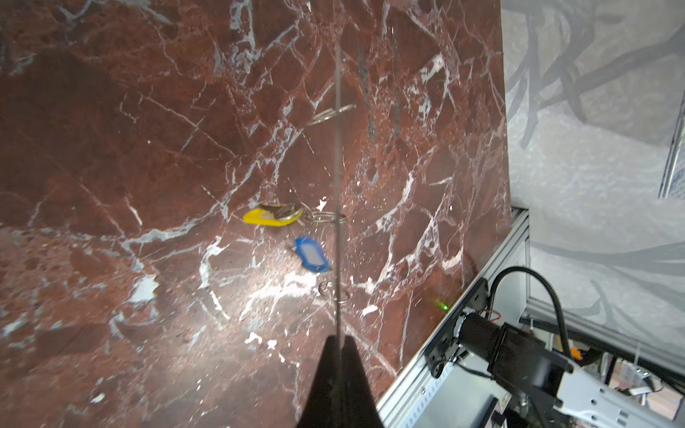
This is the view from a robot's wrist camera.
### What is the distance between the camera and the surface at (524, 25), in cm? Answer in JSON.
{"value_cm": 42.2}

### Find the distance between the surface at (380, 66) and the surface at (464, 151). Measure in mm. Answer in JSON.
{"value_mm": 206}

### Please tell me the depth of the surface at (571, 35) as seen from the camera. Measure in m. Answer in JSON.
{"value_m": 0.388}

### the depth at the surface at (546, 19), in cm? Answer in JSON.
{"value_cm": 39.9}

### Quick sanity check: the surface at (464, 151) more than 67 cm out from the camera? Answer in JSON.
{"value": false}

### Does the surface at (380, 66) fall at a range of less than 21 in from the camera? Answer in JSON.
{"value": true}

